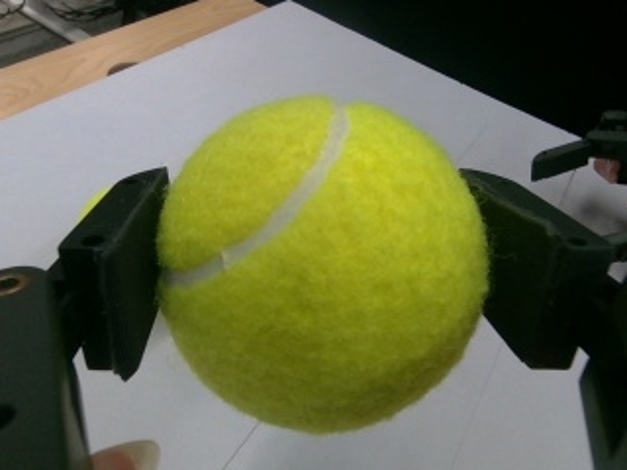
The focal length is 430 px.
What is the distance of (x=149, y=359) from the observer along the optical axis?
0.23 m

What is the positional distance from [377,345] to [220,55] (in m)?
0.44

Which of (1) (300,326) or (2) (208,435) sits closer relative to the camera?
(1) (300,326)

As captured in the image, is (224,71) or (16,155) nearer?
(16,155)

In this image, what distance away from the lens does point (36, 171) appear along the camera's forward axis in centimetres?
29.5

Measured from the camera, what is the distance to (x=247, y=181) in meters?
0.08

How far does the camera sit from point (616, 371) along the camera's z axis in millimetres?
73

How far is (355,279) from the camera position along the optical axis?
0.07m

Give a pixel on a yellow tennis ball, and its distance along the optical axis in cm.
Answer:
(320, 263), 7.1 cm

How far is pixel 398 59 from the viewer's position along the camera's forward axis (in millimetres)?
516

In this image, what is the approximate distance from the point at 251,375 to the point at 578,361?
28.2 cm

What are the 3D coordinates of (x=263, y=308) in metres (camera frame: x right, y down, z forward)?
(-0.009, 0.013, 0.073)

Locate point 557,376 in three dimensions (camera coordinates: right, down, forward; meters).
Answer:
(0.153, 0.089, 0.277)

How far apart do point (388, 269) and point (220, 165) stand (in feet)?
0.12

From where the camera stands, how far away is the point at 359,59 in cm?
49.6

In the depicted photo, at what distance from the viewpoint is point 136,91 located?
0.38m

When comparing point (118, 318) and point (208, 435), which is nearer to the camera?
point (118, 318)

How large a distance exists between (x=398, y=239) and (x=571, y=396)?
26.1 cm
